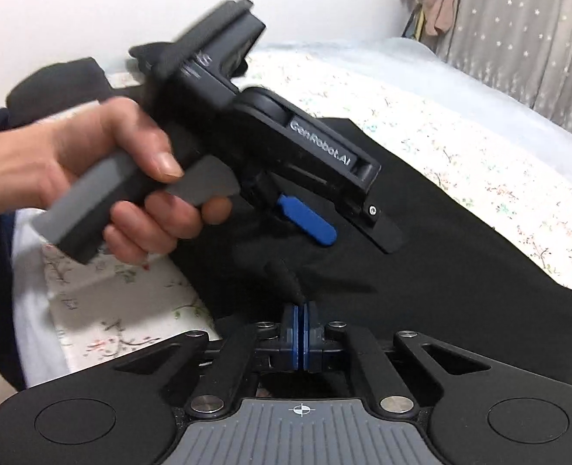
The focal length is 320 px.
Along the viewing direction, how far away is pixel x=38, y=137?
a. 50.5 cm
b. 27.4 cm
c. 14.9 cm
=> c. 14.9 cm
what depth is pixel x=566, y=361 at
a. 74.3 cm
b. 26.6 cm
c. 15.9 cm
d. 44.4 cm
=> c. 15.9 cm
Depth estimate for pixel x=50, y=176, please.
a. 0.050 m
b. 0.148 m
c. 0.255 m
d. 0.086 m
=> b. 0.148 m
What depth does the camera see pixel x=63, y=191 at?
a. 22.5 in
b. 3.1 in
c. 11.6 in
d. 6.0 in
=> d. 6.0 in
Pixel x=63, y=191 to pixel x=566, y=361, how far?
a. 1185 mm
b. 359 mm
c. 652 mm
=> b. 359 mm
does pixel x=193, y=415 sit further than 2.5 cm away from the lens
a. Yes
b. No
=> a. Yes
